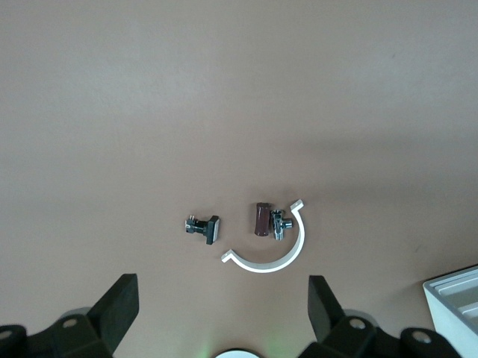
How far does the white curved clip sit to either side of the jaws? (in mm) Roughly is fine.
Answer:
93 millimeters to the right, roughly.
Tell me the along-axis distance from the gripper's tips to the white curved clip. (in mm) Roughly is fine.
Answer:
408 millimeters from the fingertips.
